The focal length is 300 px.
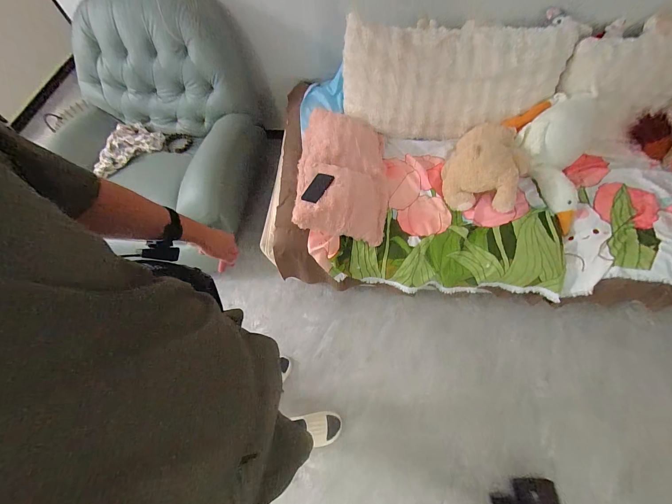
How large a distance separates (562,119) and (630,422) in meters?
1.30

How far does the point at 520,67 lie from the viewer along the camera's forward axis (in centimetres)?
131.6

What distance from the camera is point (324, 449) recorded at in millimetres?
1303

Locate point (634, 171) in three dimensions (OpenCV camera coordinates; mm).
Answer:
(1419, -383, 1407)

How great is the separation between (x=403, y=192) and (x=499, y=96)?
0.61 meters

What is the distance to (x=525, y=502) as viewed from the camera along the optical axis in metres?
1.14

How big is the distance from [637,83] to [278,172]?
5.539 ft

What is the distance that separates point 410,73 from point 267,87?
110.1cm

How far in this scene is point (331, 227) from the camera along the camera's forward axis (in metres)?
1.25

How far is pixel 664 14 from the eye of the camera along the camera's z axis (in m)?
1.31

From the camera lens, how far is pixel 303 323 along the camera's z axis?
1.59 metres

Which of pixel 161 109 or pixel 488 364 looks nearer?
pixel 488 364

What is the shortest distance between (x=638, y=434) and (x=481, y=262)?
92.2 centimetres

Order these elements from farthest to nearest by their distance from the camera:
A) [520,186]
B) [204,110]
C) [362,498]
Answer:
[204,110] > [520,186] > [362,498]

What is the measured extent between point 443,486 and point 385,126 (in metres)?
1.65

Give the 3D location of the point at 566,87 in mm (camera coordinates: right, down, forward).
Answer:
(1084, -775, 1393)

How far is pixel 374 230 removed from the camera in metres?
1.29

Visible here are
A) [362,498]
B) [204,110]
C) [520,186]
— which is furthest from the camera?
[204,110]

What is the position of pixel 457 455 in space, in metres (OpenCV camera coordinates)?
(0.531, 0.888, 1.295)

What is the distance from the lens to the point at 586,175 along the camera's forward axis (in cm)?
142.6

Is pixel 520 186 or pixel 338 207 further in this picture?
pixel 520 186

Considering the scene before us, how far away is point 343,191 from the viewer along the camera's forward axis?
4.190ft
